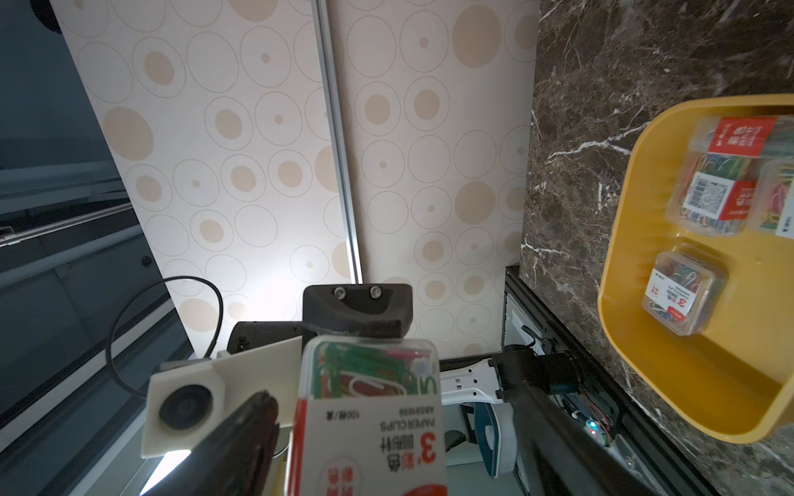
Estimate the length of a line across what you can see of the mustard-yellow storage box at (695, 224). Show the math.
True size ≈ 25.4 cm
Endpoints: (695, 100), (695, 427)
Size in the image = 427 − 100 = 327 px
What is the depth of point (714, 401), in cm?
24.6
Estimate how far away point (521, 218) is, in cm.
72.7
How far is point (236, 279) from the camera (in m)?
0.749
